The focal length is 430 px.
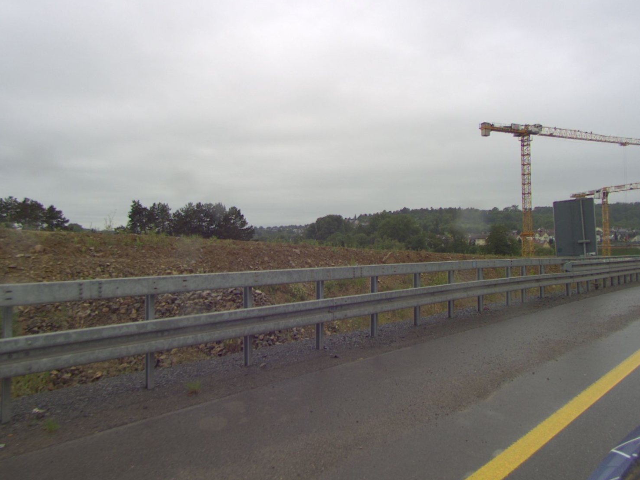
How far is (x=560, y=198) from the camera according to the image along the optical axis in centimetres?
1683

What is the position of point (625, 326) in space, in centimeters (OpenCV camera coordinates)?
(535, 147, 819)

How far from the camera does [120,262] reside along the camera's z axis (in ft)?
35.8

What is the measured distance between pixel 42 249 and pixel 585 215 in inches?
682

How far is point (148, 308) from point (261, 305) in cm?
242

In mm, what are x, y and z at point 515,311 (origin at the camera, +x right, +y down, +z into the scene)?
(4292, 1519, 10043)

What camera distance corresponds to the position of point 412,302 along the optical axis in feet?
24.5

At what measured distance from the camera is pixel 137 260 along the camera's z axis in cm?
1123

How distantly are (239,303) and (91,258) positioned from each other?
14.3 ft

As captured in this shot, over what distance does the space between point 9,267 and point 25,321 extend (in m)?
1.74

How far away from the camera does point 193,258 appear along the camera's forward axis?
41.3 ft

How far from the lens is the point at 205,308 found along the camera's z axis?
865cm

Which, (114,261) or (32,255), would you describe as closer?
(32,255)

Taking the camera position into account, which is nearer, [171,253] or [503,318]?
[503,318]

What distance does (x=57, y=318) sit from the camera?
26.1 ft

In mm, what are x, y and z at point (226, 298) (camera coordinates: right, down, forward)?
(-2036, 1218, 9202)

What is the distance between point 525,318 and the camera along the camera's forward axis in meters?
8.95

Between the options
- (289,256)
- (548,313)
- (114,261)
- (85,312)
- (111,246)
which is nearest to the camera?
(85,312)

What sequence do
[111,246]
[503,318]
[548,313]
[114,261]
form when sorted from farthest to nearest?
1. [111,246]
2. [114,261]
3. [548,313]
4. [503,318]

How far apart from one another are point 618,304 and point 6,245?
48.2 feet

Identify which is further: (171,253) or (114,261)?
(171,253)

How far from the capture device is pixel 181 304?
8637 mm

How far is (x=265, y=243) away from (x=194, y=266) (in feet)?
14.5
